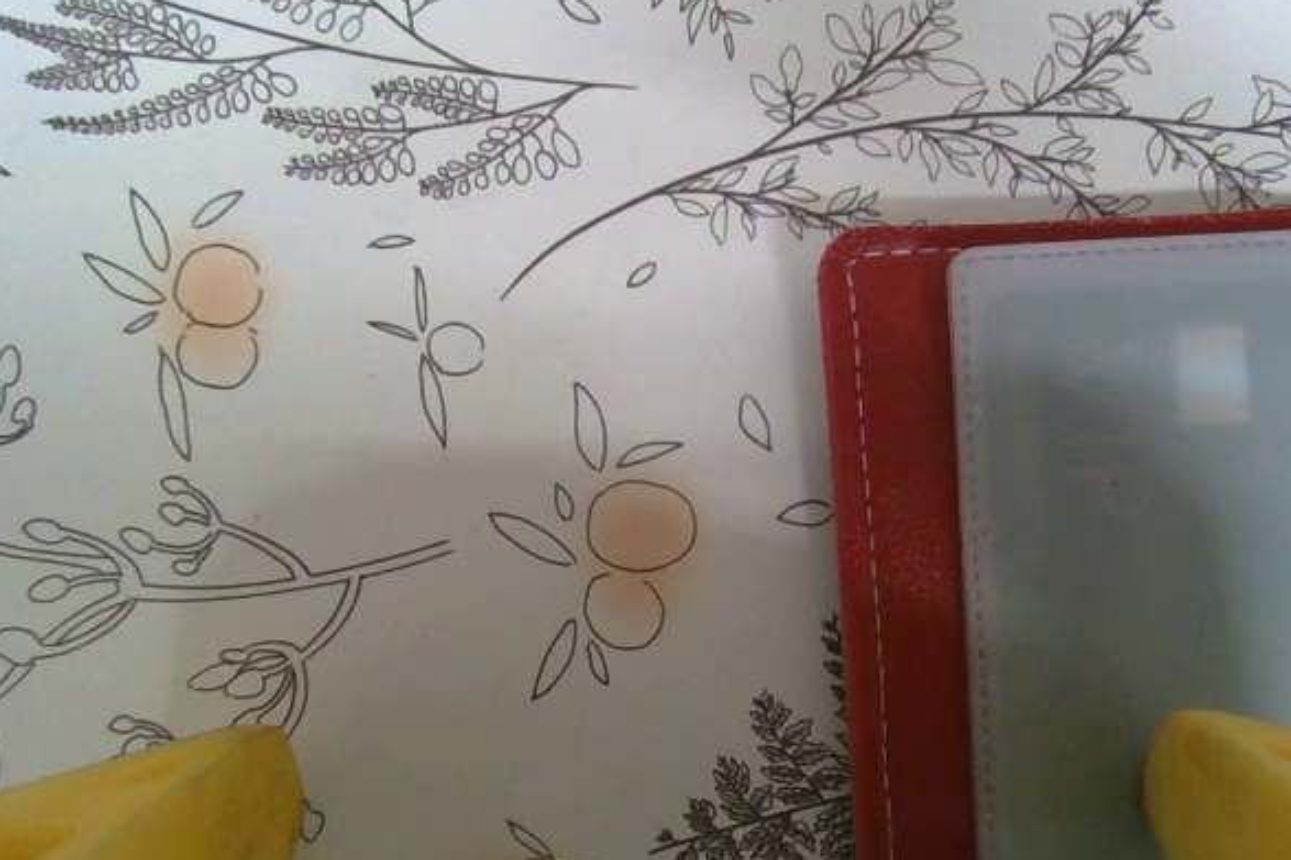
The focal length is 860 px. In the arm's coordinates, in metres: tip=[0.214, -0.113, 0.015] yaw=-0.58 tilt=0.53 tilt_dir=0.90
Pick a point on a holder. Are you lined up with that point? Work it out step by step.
Holder: pixel (896, 621)
Spot straight below the gripper: (718, 744)
Error right in the image ~ 0.019 m
Error up in the image ~ 0.015 m
Image right, in the arm's axes = (cos(yaw), sin(yaw)) = (cos(-0.58), sin(-0.58)) = (0.836, -0.548)
Image up, in the arm's axes = (-sin(yaw), cos(yaw)) = (0.548, 0.836)
Move = error right * image right + error up * image up = 0.019 * (0.836, -0.548) + 0.015 * (0.548, 0.836) = (0.024, 0.002) m
Goal = tip + move = (0.214, -0.113) + (0.024, 0.002) = (0.238, -0.111) m
Distance to move = sqrt(0.024**2 + 0.002**2) = 0.024 m
Lined up (within 0.02 m)? 0.024 >= 0.02, so no
